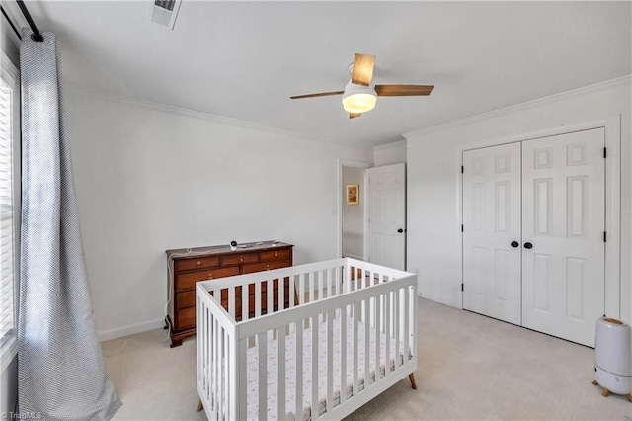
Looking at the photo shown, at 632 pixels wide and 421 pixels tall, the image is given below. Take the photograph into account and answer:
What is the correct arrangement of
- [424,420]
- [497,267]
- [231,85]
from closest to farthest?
[424,420], [231,85], [497,267]

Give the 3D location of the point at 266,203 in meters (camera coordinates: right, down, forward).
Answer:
(-0.65, -0.10, 3.47)

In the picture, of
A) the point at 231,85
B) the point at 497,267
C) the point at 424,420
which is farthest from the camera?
the point at 497,267

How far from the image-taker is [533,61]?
75.3 inches

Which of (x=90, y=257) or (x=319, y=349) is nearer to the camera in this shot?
(x=319, y=349)

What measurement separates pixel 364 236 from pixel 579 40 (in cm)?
341

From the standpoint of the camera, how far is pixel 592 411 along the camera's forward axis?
65.0 inches

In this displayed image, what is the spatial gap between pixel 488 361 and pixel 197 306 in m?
2.29

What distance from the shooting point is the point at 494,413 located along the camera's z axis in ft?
5.34

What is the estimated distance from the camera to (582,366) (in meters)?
2.11

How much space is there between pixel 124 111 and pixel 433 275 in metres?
3.98

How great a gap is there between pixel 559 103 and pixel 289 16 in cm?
267

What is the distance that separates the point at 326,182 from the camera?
4.06 m

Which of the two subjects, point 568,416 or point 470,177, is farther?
point 470,177

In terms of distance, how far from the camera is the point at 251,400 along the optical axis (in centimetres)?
133

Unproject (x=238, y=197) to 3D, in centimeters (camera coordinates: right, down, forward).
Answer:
(-95, -16, 325)

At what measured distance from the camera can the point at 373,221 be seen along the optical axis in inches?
175

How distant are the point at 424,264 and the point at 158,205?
3.34 metres

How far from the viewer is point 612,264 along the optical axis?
2.28 metres

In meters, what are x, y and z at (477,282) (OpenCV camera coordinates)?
(1.89, 0.84, 3.11)

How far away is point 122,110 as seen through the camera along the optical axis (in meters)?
2.54

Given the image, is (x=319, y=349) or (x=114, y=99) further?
(x=114, y=99)

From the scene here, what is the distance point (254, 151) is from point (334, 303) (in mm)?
2445
